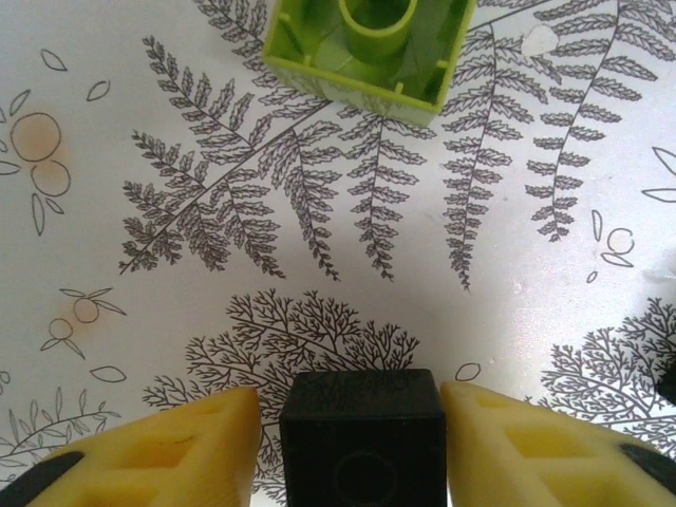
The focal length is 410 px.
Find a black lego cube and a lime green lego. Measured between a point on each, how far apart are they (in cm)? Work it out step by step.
Black lego cube: pixel (359, 444), depth ≈ 7.9 cm
Lime green lego: pixel (370, 48), depth ≈ 7.5 cm
Difference across the image ≈ 7.4 cm
Depth difference = 7.9 − 7.5 = 0.4 cm
Straight-line distance = √(difference across the image² + depth difference²) = √(7.4² + 0.4²) = 7.4 cm
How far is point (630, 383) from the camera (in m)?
0.10
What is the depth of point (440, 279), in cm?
9.6
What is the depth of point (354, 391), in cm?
8.9
